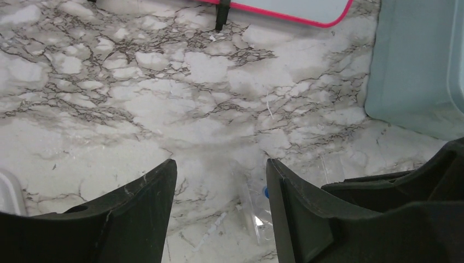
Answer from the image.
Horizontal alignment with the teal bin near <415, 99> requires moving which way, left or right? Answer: Right, that's it.
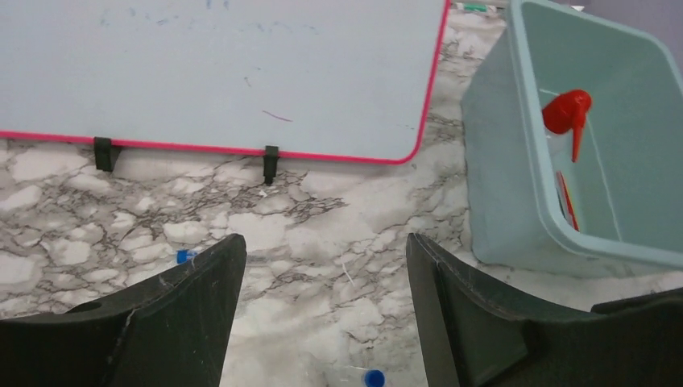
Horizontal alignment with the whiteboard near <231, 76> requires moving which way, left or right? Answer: Left, that's it.
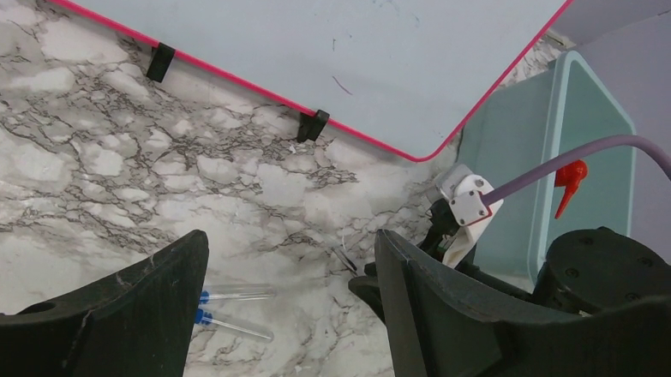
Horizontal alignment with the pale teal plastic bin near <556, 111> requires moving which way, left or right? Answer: Right, that's it.
